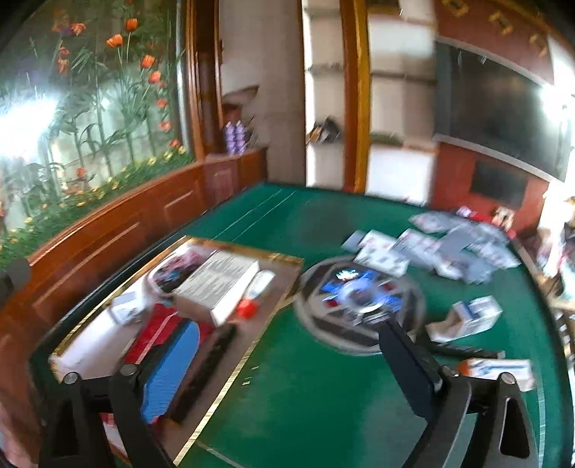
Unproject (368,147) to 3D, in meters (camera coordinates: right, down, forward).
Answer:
(0.529, -0.579, 1.406)

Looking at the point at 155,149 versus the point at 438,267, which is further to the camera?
the point at 155,149

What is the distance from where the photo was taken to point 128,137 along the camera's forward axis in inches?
36.29

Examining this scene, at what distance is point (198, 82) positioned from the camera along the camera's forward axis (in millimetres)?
1288

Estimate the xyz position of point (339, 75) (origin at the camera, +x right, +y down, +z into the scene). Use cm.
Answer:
(33.7, -105.1, 125.9)

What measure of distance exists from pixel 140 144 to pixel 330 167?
1.21 metres

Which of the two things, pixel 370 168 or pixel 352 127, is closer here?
pixel 352 127

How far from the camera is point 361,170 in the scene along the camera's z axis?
1483 millimetres

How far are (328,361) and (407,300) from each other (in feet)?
0.50

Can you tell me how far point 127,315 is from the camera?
0.823ft

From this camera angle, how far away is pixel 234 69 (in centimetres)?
152.2

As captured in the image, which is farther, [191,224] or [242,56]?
[242,56]

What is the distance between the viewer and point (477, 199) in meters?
1.25

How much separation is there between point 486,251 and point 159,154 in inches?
57.29

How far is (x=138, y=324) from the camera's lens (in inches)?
10.19

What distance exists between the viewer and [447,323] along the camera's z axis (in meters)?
0.24

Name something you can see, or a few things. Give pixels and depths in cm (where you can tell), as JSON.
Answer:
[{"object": "marker", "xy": [207, 368], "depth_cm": 20.5}, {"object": "tray", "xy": [230, 376]}, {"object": "round control panel", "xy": [358, 296], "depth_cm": 30.9}, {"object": "red cap", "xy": [246, 309], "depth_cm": 27.3}]

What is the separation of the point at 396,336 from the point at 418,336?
0.21 meters
